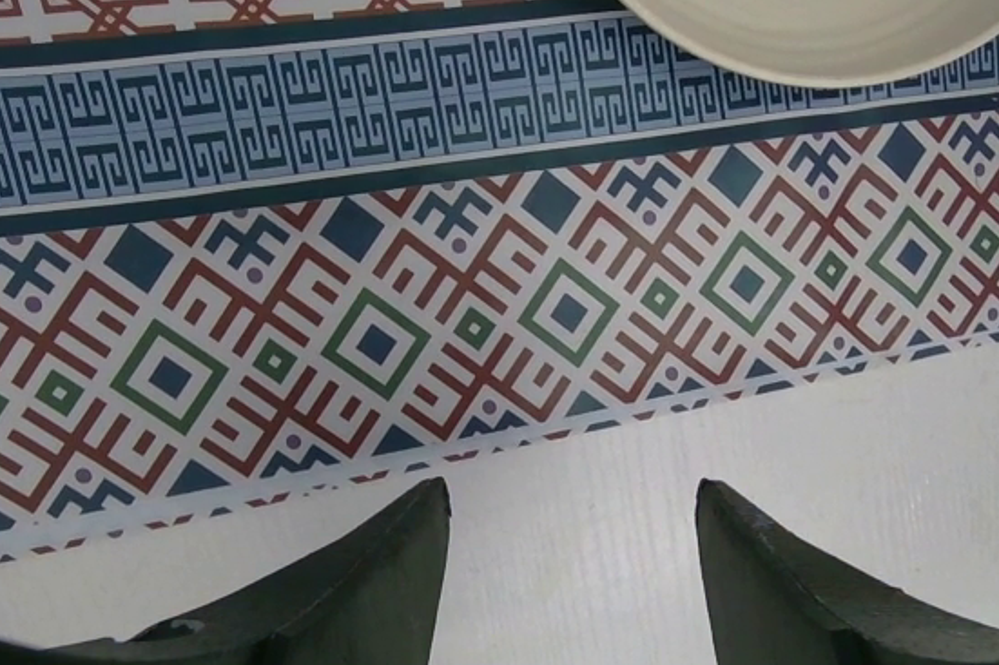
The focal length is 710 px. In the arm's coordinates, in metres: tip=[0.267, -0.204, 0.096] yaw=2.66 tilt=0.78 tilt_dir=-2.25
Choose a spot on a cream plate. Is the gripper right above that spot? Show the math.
Cream plate: at (802, 26)
Going straight down, the gripper lands at: (525, 433)
Gap right in the picture ~ 0.086 m
Gap up in the picture ~ 0.129 m
Picture right, in the arm's axes = (cos(yaw), sin(yaw)) = (cos(2.66), sin(2.66)) = (-0.886, 0.463)
Picture up, in the arm's axes = (-sin(yaw), cos(yaw)) = (-0.463, -0.886)
Move = gap right * picture right + gap up * picture up = 0.086 * (-0.886, 0.463) + 0.129 * (-0.463, -0.886) = (-0.136, -0.074) m
Target = tip + move = (0.267, -0.204) + (-0.136, -0.074) = (0.131, -0.278) m
Distance to move = sqrt((-0.136)**2 + (-0.074)**2) = 0.155 m
Lined up (within 0.02 m)? 0.155 >= 0.02, so no
